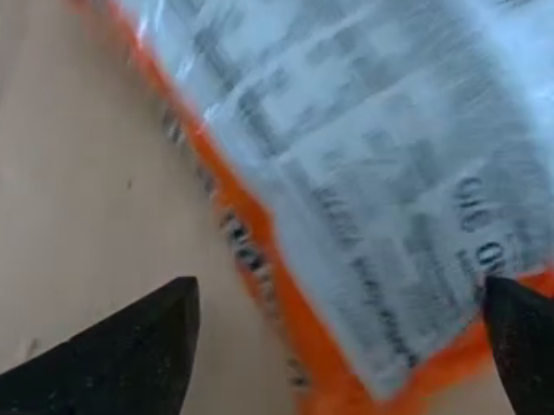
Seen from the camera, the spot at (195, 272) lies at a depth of 13 cm.
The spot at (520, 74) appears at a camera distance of 10 cm.
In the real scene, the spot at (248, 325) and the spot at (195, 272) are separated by 2 cm, point to point.
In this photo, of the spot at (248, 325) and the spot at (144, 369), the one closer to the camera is the spot at (144, 369).
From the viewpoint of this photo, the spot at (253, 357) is 12 cm away.
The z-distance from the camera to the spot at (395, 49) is 10 cm.
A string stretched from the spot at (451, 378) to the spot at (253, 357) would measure 5 cm.
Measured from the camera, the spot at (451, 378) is 12 cm away.
